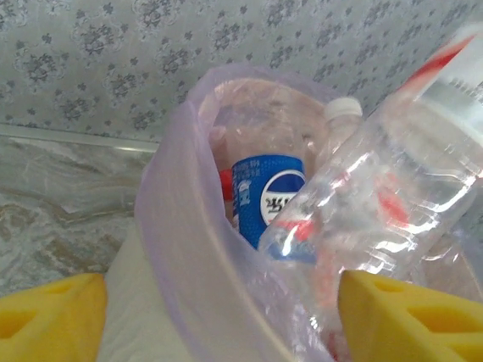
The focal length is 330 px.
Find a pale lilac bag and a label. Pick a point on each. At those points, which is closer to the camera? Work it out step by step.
Pale lilac bag: pixel (235, 314), depth: about 13.7 cm
Label: pixel (267, 180), depth: about 23.3 cm
Comparison: 13.7 < 23.3
Closer to the camera: pale lilac bag
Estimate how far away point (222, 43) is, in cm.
50.6
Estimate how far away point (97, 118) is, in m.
0.55
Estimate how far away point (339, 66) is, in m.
0.63
